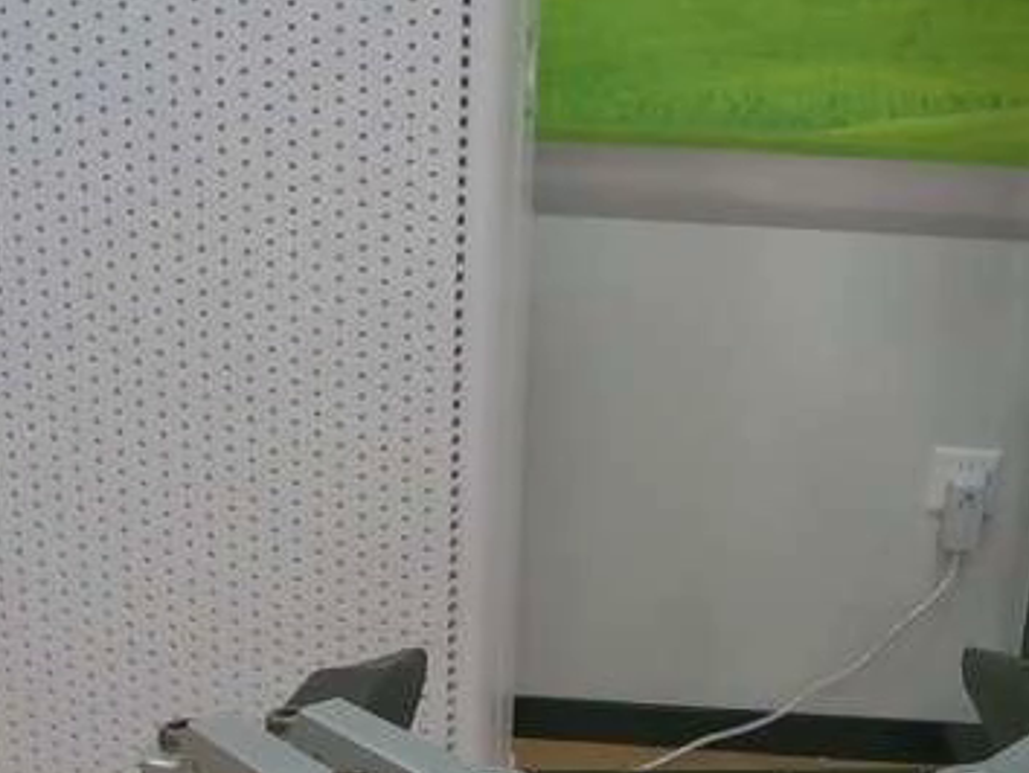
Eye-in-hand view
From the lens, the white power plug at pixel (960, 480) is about 1407 mm away.
